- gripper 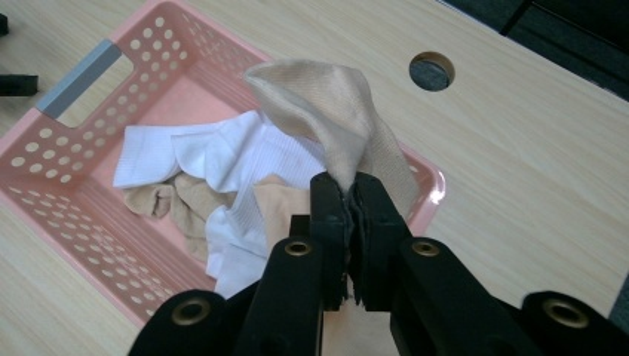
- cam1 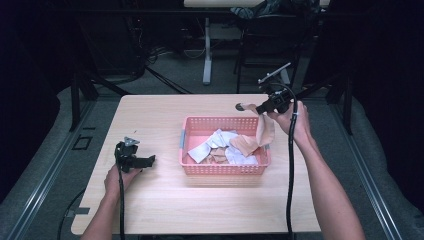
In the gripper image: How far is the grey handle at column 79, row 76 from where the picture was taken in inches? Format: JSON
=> {"result_in": 10.3}
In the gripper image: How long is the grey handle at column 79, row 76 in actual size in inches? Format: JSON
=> {"result_in": 3.0}
